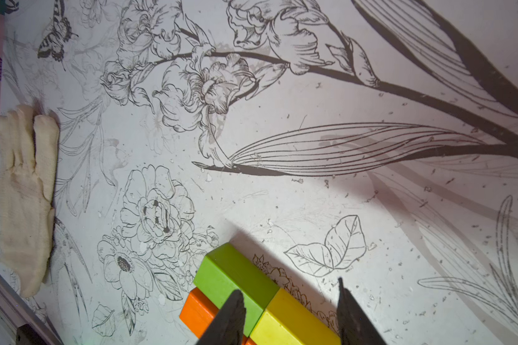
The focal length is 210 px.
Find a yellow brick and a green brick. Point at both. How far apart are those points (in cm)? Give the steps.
Yellow brick: pixel (289, 333), depth ≈ 14.6 cm
Green brick: pixel (227, 272), depth ≈ 16.3 cm
Difference in the image plane ≈ 5.8 cm
Depth difference = 16.3 − 14.6 = 1.7 cm
Total distance = √(difference in the image plane² + depth difference²) = √(5.8² + 1.7²) = 6.0 cm
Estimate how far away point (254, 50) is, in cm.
17.3
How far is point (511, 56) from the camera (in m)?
0.118
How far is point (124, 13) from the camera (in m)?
0.222
